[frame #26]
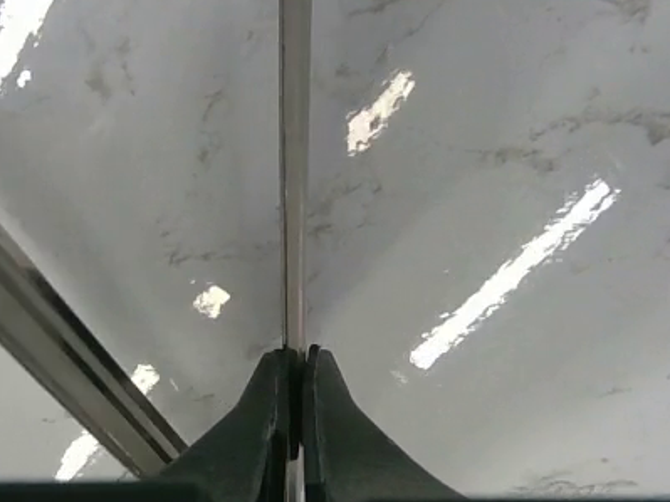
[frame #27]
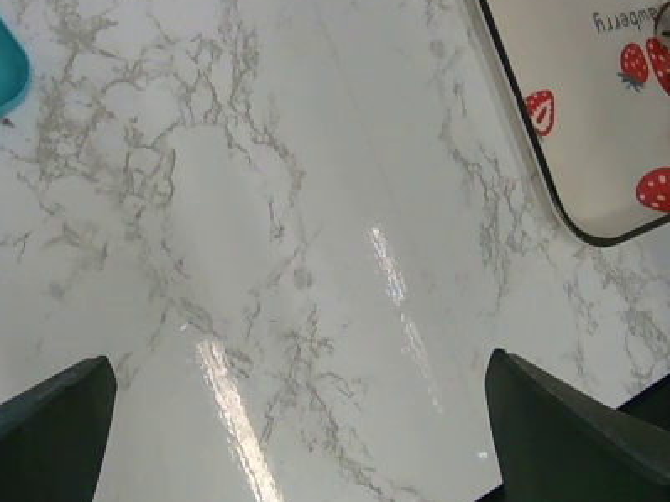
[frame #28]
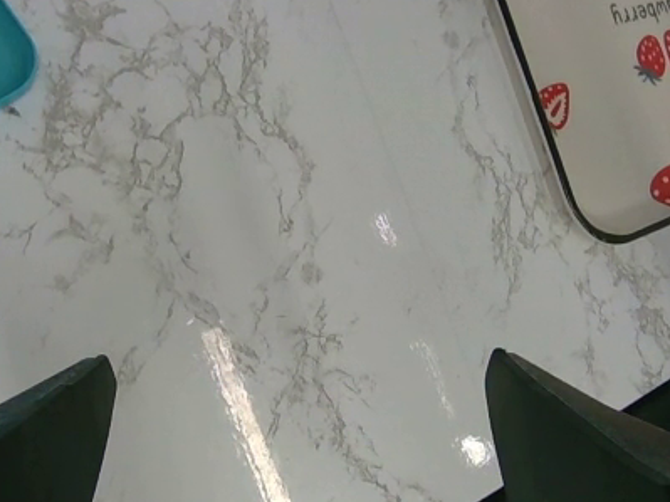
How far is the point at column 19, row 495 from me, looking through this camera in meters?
0.096
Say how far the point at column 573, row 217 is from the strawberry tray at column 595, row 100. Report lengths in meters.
0.106
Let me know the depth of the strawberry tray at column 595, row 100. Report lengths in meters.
0.500
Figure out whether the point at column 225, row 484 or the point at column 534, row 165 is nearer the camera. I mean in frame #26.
point at column 225, row 484
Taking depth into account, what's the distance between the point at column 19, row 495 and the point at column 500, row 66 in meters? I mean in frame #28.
0.439
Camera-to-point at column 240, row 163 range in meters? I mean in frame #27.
0.378
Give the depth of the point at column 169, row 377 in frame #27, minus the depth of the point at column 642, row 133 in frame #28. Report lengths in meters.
-0.182
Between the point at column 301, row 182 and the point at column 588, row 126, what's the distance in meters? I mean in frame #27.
0.245
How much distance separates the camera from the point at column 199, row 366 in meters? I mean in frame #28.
0.339
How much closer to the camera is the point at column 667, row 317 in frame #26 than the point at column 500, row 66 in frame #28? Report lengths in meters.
0.300
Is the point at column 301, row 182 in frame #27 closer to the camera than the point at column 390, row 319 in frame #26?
No
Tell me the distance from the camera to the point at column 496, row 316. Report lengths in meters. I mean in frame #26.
0.161
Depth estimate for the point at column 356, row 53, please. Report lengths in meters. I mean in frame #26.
0.125
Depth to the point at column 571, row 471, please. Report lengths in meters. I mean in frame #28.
0.102
